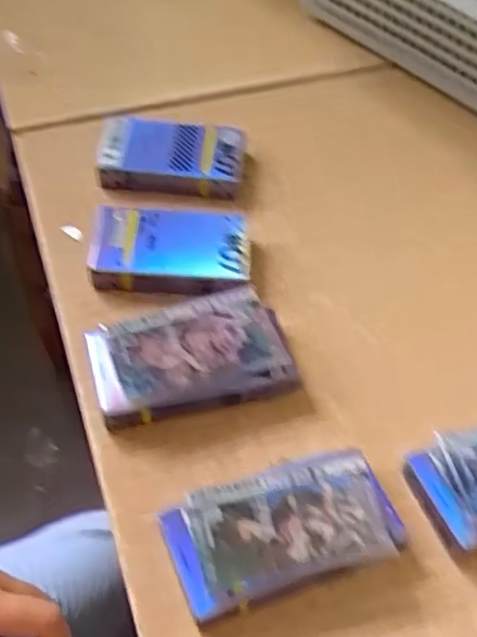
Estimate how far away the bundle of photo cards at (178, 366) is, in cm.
44.8
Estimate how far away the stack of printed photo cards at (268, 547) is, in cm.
38.7
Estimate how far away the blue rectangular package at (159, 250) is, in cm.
50.8
